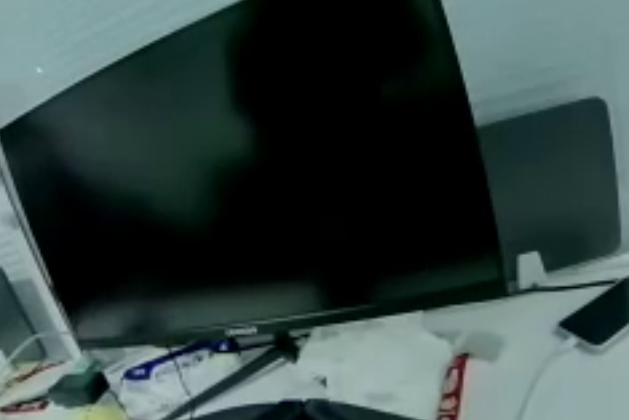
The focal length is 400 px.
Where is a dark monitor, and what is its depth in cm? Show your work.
Location: (274, 169)
Edges: (204, 20), (300, 326)
Apparent span = sqrt((300 - 204)^2 + (326 - 20)^2) = 321 px
True span: about 35.7 cm
Distance from the camera = focal length * true span / apparent span = 400 * 35.7 / 321 = 44.5 cm
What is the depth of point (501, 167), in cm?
51.8
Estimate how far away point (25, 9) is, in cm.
61.1
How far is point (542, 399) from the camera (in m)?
0.359
